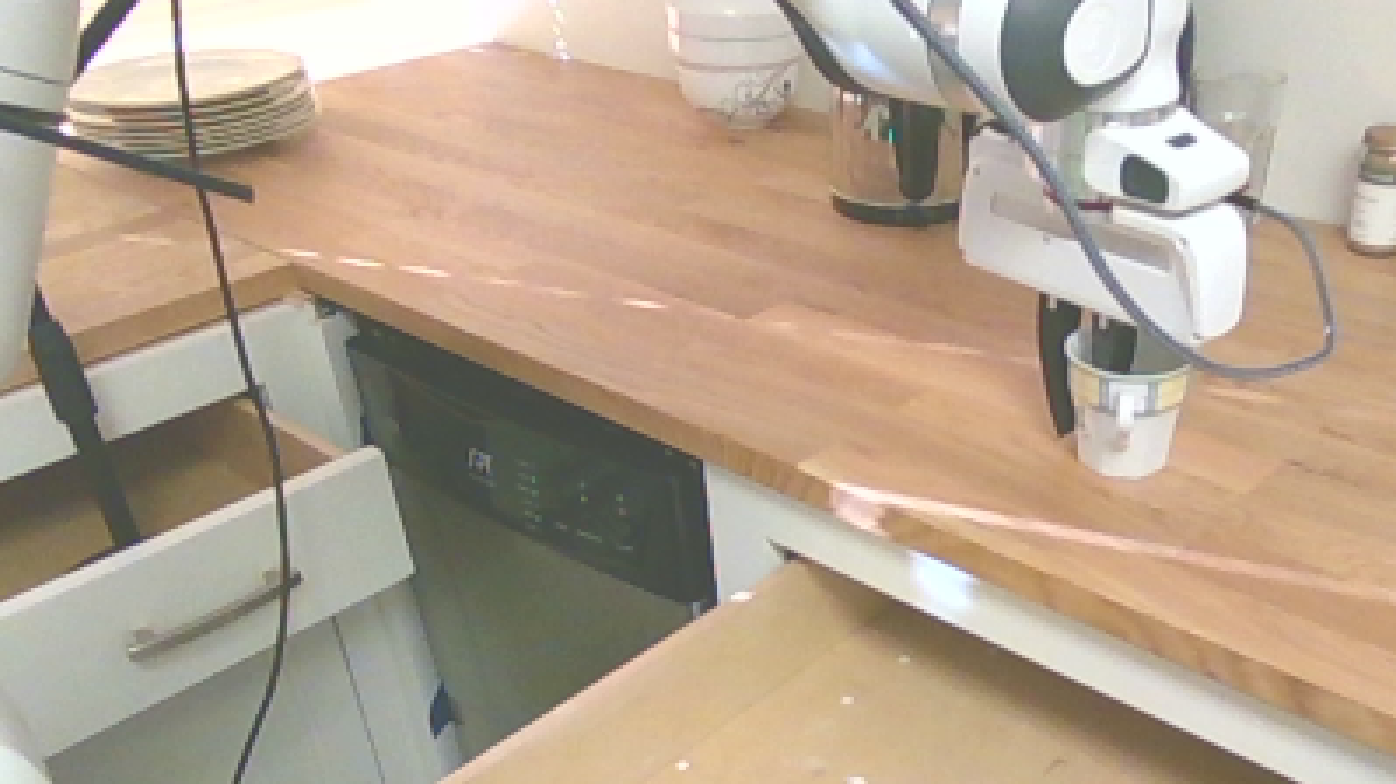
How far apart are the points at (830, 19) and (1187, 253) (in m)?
0.23
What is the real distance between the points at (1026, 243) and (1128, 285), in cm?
8.0
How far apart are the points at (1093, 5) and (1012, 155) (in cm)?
18.4
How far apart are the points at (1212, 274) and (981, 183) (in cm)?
17.6
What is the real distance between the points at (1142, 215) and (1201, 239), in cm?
3.8
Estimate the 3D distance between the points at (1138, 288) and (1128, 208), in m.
0.05
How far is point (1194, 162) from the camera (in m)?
0.74
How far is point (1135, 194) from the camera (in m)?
0.75
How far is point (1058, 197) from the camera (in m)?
0.79
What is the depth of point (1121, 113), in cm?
74.4
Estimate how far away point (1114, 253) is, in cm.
79.5
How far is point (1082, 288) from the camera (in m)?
0.82
